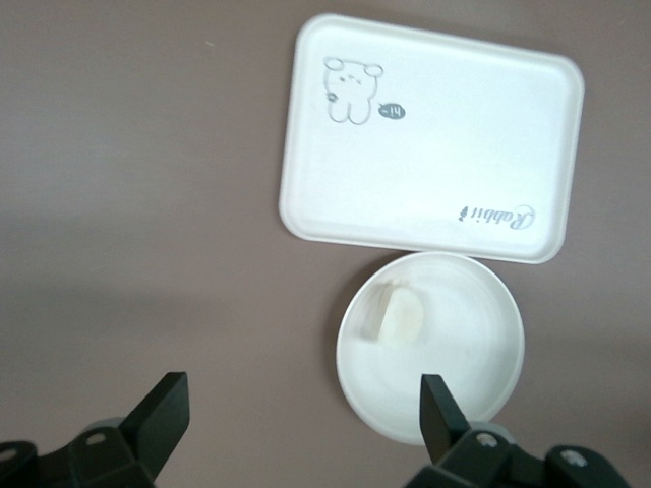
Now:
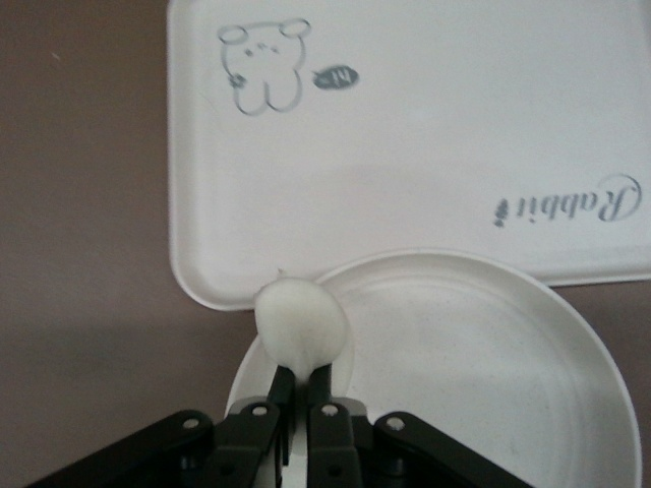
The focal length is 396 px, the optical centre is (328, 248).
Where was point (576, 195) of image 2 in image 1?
[502, 212]
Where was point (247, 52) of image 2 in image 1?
[341, 78]
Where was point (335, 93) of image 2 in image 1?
[389, 121]
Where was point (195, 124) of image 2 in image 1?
[301, 119]
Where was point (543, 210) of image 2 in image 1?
[484, 217]
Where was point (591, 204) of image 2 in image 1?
[508, 218]
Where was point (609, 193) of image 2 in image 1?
[519, 214]
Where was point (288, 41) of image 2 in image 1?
[368, 78]
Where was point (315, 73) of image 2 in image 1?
[380, 105]
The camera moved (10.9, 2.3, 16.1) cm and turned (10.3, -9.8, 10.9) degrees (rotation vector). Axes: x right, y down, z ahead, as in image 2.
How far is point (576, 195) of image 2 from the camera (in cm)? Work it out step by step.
Match in image 1: (502, 212)
Lens distortion: small
Without the rotation = (502, 212) rotated by (-10.3, 9.8, -10.9) degrees = (584, 241)
Parallax in y = 241 - 195 = 46 px
Pixels from centre = 241 - 248 = -7 px
Depth = (focal length · move down - pixels from centre · move ahead) / parallax = (396 · 2.3 - (-7) · 16.1) / 46 = (910.8 - (-112.7)) / 46 = 1023.5 / 46 = 22.2 cm
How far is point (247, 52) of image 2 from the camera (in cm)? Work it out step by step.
Match in image 1: (341, 78)
Lens distortion: small
Without the rotation = (341, 78) rotated by (-10.3, 9.8, -10.9) degrees = (382, 149)
Parallax in x = 382 - 247 = 135 px
Pixels from centre = 382 - 328 = 54 px
Depth = (focal length · move right - pixels from centre · move ahead) / parallax = (396 · 10.9 - 54 · 16.1) / 135 = (4316.4 - 869.4) / 135 = 3447 / 135 = 25.5 cm
